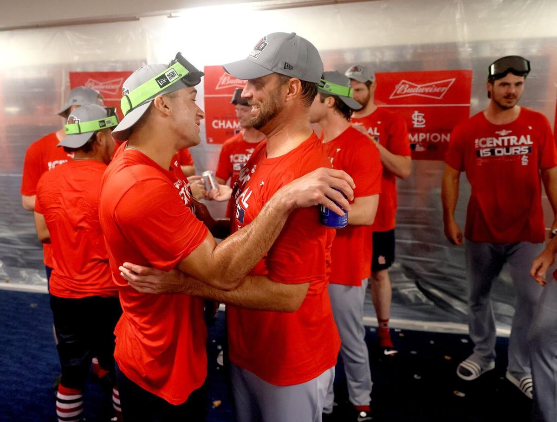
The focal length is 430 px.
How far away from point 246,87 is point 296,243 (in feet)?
1.76

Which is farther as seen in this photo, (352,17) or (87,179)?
(352,17)

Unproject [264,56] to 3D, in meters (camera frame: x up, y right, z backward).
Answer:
(0.48, -0.04, -1.33)

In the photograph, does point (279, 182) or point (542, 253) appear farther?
point (542, 253)

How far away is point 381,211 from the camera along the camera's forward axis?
3.08 meters

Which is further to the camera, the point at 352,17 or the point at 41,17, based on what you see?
the point at 41,17

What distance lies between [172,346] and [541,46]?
318 centimetres

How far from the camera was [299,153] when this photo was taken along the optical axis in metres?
1.32

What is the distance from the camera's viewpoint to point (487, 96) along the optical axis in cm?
312

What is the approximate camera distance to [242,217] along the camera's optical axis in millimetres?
1362

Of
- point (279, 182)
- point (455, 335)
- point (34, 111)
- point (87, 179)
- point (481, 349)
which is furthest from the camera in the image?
point (34, 111)

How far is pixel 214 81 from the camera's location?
145 inches

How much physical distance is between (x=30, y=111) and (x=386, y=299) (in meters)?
3.70

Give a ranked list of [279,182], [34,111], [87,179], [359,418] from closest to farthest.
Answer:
[279,182] → [87,179] → [359,418] → [34,111]

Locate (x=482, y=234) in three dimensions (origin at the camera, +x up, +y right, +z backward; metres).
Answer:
(-0.15, 1.32, -2.80)

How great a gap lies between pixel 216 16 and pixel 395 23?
1434mm

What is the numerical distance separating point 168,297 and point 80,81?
332 cm

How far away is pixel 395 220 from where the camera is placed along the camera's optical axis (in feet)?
11.6

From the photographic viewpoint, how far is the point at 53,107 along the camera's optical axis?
161 inches

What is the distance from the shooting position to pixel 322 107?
7.47ft

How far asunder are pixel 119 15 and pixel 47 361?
286 cm

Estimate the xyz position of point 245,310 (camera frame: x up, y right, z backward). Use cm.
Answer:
(-33, -11, -143)

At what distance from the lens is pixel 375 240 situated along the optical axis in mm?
3143
